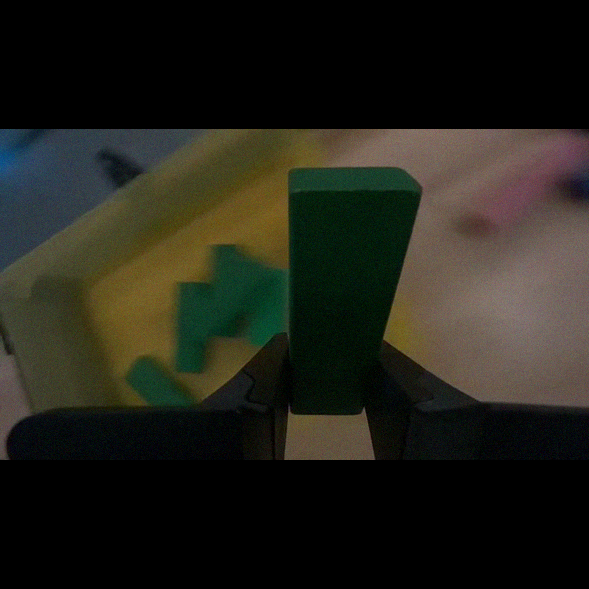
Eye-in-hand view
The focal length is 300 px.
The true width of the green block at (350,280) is 2.4 centimeters.
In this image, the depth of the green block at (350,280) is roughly 6.6 centimeters.
